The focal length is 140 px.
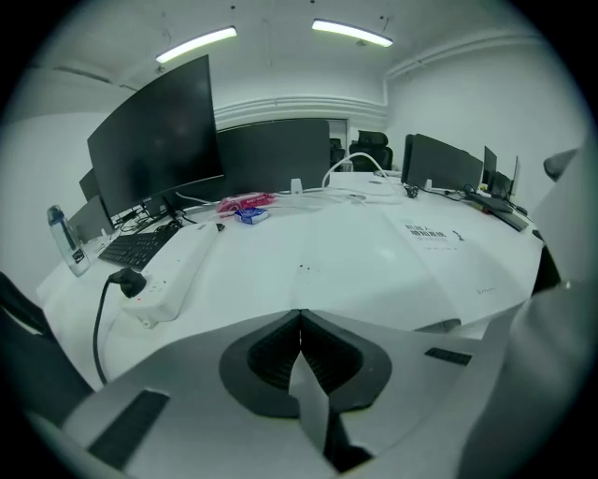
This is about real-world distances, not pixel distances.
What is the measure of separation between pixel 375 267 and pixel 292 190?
413mm

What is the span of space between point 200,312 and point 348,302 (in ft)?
0.543

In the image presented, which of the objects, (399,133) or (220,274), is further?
(399,133)

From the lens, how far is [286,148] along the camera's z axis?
420 mm

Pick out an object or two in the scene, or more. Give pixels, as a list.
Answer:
- book [449, 252]

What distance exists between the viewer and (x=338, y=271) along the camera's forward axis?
0.164 m

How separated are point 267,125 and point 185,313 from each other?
20.29 inches

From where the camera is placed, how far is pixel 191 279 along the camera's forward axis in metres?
0.169

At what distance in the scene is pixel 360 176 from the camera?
84.5 centimetres

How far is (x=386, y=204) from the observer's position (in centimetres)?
37.2

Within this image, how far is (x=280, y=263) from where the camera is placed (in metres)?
0.196

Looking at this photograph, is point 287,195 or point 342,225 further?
point 287,195

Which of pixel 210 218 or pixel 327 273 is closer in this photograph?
pixel 327 273

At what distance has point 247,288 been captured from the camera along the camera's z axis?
0.529 ft

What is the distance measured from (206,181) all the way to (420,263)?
510mm

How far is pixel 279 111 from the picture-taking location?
7.715ft

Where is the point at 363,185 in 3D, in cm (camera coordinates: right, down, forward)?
(29.5, -25.4, 59.4)

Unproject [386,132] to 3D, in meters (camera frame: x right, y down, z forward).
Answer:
(2.215, -2.749, 2.718)
